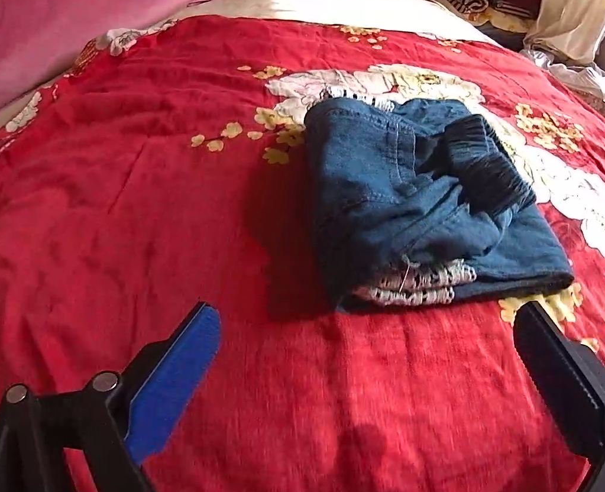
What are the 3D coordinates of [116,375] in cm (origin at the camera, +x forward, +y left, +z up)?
(7.9, 4.8, -3.3)

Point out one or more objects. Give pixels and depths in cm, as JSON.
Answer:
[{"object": "red floral bedspread", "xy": [129, 197], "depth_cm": 26.7}]

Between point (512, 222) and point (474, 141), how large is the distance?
0.071m

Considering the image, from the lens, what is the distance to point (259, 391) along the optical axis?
178mm

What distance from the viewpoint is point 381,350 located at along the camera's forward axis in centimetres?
19.4

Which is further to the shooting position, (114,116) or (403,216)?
(114,116)

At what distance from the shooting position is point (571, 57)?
3.807 feet

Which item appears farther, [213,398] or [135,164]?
[135,164]

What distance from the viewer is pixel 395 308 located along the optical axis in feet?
0.696

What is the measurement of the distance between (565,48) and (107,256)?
1853mm

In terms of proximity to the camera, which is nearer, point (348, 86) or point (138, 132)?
point (138, 132)

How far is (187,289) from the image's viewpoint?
0.707ft

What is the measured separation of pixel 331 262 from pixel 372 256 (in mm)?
27

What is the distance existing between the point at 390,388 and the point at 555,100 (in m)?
0.550

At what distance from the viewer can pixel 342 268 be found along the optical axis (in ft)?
0.627

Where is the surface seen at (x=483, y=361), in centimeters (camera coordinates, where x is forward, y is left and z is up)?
(19.0, -10.4, -7.1)

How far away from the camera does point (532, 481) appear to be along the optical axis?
0.463ft

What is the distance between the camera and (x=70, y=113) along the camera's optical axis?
1.057 ft
